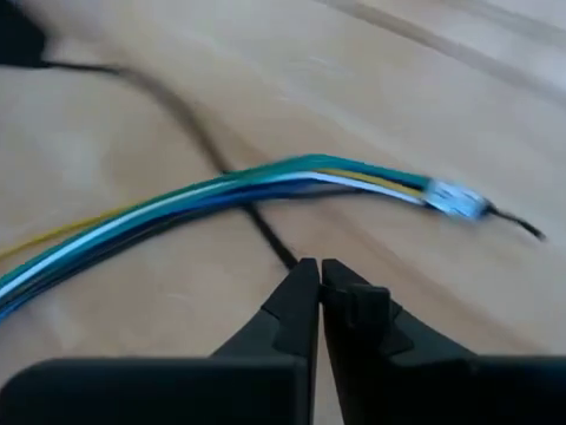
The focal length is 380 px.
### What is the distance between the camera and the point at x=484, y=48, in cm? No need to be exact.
approximately 20 cm

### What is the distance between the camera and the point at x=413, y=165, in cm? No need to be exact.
approximately 16 cm

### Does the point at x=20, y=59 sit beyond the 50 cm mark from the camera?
nope

